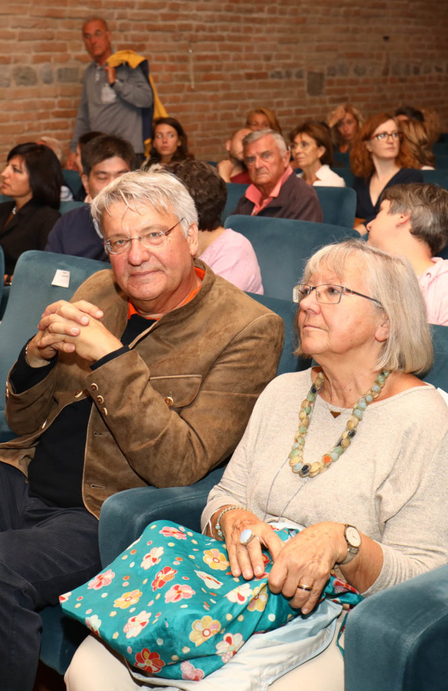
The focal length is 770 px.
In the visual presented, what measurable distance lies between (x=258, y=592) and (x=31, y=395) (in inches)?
34.8

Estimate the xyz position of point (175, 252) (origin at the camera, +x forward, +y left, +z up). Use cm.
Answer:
(187, 12, 23)

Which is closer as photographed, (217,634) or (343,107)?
(217,634)

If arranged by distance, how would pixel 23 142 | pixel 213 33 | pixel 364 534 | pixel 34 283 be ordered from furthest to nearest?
pixel 213 33
pixel 23 142
pixel 34 283
pixel 364 534

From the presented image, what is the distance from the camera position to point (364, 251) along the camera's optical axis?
160 cm

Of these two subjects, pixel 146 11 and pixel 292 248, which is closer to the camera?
pixel 292 248

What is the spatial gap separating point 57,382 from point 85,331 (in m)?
0.35

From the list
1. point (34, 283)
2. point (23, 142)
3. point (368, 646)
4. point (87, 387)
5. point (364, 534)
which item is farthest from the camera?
point (23, 142)

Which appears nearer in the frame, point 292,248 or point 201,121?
point 292,248

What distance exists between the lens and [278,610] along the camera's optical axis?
134 centimetres

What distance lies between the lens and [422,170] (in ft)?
15.0

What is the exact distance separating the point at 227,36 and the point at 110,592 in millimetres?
7069

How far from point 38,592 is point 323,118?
7.98 metres

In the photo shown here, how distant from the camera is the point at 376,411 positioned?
1.53 meters

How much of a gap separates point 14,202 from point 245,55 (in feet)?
14.0

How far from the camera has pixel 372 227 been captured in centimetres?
245

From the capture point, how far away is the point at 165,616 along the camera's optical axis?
4.13ft

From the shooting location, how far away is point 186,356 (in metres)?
1.81

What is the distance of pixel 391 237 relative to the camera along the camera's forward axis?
7.80 feet

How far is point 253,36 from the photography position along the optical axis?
7812 millimetres

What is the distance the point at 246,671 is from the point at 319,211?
2.80m

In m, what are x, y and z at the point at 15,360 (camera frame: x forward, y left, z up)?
(2.57, 0.70, -0.05)

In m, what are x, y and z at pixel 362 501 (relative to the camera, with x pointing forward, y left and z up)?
(1.48, -0.27, -0.30)
